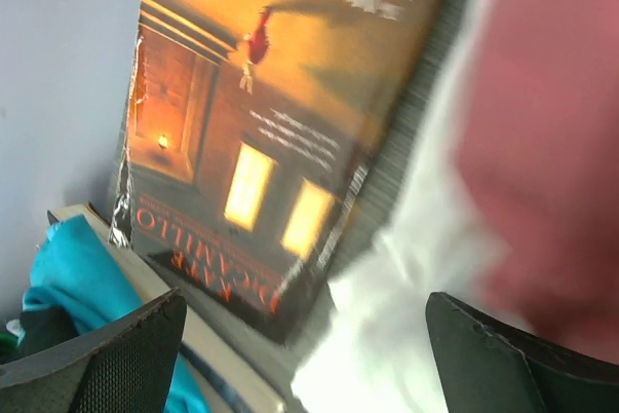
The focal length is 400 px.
Moving the pink shirt near x=565, y=164 over to the teal cloth near x=72, y=298 requires a horizontal shift in the frame to the left.
The horizontal direction the orange cover near x=267, y=144 must move in the image to reach the white cloth near x=400, y=349 is right.
the white cloth near x=400, y=349 is the destination; in depth from the camera, the teal cloth near x=72, y=298 goes closer
toward the orange cover near x=267, y=144, the camera-relative depth direction for the pink shirt near x=565, y=164: farther
the on-screen vertical direction for getting the pink shirt near x=565, y=164 to the teal cloth near x=72, y=298 is down
